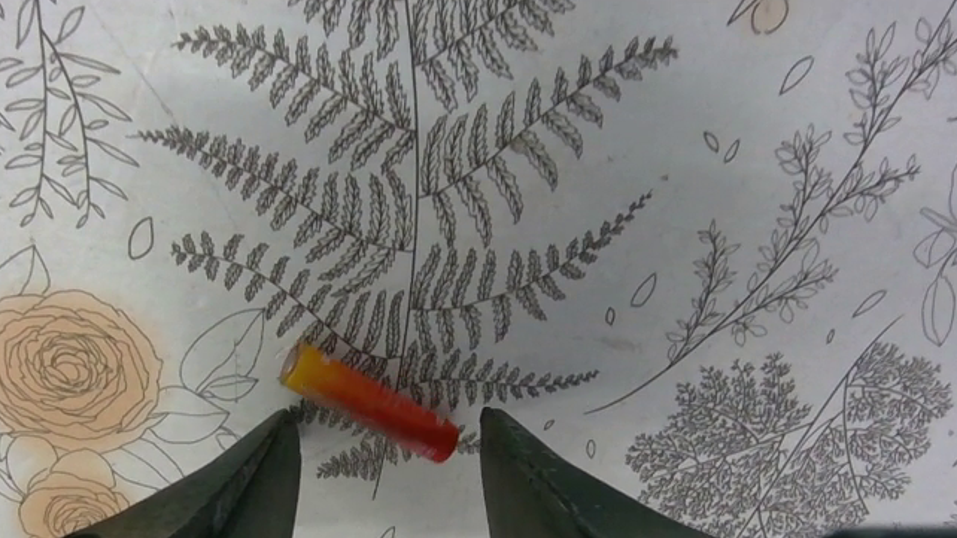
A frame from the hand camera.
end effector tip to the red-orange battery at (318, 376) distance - 21 mm
